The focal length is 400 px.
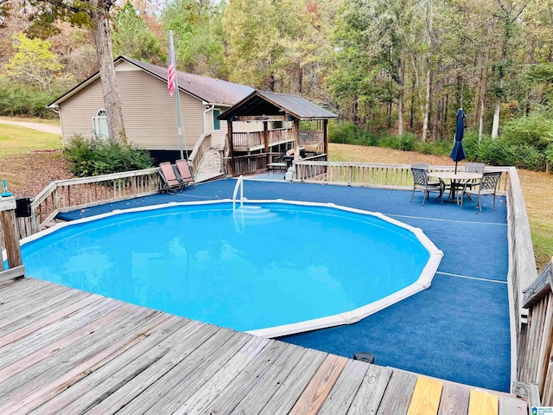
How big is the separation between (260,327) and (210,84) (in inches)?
721

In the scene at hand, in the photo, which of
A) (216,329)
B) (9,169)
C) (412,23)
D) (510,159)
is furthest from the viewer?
(412,23)

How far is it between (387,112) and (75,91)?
2270 centimetres

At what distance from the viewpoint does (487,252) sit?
664 cm

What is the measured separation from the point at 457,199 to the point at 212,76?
30682 millimetres

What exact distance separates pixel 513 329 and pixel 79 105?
67.2ft

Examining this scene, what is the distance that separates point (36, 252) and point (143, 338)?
5.86m

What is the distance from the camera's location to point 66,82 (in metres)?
32.5

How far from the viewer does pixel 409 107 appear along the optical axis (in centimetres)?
3183

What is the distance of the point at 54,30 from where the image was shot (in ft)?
48.0

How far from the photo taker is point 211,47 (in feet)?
117

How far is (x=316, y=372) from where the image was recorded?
2617mm

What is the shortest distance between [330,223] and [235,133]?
8.87 meters

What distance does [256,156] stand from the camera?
1814cm

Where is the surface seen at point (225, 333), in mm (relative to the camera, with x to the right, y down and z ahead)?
(-395, 983, 3133)

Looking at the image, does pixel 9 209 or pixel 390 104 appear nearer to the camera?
pixel 9 209

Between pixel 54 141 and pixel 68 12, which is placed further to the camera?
pixel 54 141

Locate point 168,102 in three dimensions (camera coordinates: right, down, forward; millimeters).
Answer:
(-4835, -4718, 18016)

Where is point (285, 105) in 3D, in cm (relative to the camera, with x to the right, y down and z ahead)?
(33, -372, 1470)

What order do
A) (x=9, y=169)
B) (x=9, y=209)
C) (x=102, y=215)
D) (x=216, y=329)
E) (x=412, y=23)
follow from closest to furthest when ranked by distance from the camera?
(x=216, y=329)
(x=9, y=209)
(x=102, y=215)
(x=9, y=169)
(x=412, y=23)

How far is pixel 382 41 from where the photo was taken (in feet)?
82.0

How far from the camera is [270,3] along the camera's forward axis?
1300 inches

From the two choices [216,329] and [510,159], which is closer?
[216,329]
